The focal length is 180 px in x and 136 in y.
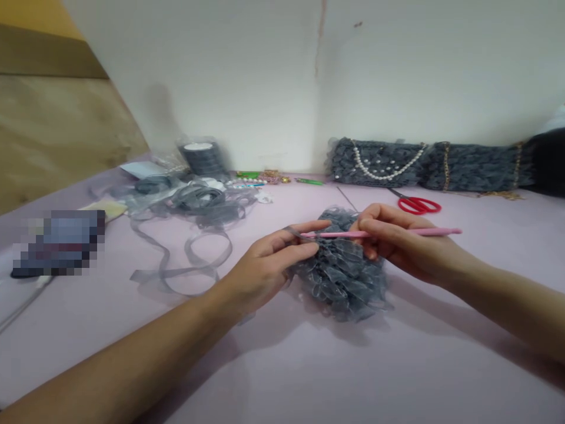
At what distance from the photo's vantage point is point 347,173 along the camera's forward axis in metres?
0.485

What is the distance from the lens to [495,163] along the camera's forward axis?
430 millimetres

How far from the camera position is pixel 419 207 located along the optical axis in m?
0.402

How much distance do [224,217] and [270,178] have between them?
21.8cm

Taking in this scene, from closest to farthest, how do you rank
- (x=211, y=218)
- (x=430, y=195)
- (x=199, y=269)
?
(x=199, y=269), (x=211, y=218), (x=430, y=195)

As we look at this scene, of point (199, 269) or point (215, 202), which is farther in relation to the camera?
point (215, 202)

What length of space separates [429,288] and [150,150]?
0.763m

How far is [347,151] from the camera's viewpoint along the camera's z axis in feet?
1.499

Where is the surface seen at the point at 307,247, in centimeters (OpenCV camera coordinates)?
(2.5, 4.7, 18.2)

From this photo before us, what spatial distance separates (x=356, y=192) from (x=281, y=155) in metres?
0.244

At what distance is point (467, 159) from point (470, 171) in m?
0.036

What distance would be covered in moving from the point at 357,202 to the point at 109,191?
0.614 metres

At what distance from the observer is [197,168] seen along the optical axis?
49.5cm

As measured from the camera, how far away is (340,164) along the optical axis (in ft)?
1.551

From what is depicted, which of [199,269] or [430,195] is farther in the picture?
[430,195]

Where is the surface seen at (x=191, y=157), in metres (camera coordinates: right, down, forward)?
(-0.227, -0.179, 0.465)

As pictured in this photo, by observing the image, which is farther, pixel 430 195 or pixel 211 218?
pixel 430 195

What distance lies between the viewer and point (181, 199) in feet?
1.303

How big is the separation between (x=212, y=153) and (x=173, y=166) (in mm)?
163

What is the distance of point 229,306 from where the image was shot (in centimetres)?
15.3

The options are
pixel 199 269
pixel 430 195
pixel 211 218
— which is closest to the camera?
pixel 199 269

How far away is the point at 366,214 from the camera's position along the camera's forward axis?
19.8cm

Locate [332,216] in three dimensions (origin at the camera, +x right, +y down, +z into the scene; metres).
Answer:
(0.082, 0.010, 0.299)
